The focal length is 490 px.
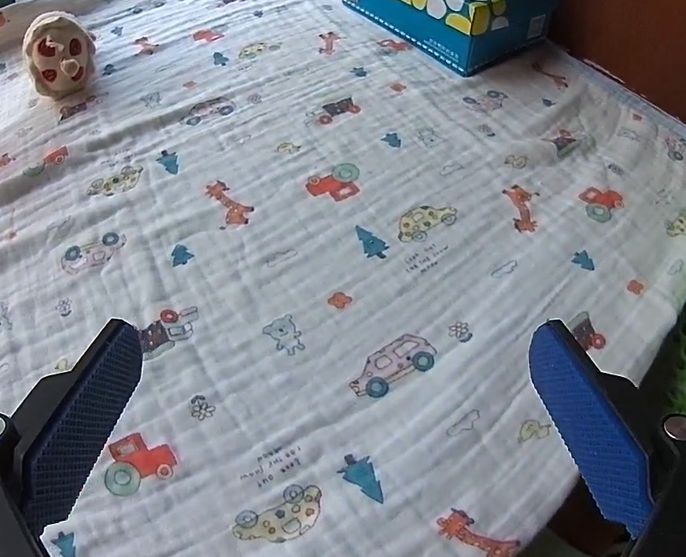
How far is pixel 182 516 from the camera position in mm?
229

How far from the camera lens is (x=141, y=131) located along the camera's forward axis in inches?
15.62

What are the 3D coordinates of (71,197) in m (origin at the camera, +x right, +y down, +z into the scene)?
(-0.222, -0.058, 0.349)

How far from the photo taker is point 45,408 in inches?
3.06

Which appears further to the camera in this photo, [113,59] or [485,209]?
[113,59]

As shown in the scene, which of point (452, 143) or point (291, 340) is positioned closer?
point (291, 340)

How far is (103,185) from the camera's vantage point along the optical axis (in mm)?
359

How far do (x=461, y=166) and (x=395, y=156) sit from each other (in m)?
0.055

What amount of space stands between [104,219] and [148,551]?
242 mm

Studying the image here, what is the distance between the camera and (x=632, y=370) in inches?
10.76

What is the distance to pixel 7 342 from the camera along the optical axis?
27.6 cm

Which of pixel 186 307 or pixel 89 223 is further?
pixel 89 223

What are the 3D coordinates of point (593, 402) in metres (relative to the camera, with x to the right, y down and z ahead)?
(0.049, 0.027, 0.086)

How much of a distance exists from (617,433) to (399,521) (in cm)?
18.5

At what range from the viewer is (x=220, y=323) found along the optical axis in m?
0.299

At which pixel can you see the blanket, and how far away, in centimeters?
(253, 231), 34.0 centimeters

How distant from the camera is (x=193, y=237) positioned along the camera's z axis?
0.335m

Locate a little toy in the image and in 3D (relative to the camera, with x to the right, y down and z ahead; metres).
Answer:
(57,62), at (-0.283, -0.199, 0.381)

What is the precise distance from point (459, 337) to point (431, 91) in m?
0.260

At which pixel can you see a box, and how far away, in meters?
[451, 11], 0.405 meters
